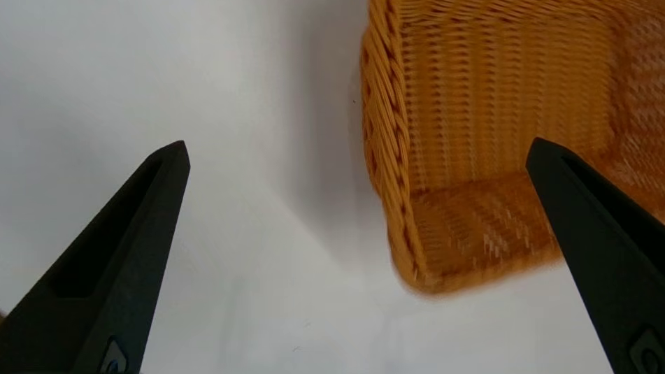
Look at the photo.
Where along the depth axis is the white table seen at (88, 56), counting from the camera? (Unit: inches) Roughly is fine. 10 inches.
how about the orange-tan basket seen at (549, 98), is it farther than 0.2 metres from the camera Yes.
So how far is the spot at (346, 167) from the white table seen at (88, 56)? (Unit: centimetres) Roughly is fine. 17 centimetres.
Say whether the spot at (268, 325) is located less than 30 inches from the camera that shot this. Yes.
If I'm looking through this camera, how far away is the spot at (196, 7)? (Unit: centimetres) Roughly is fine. 26 centimetres.
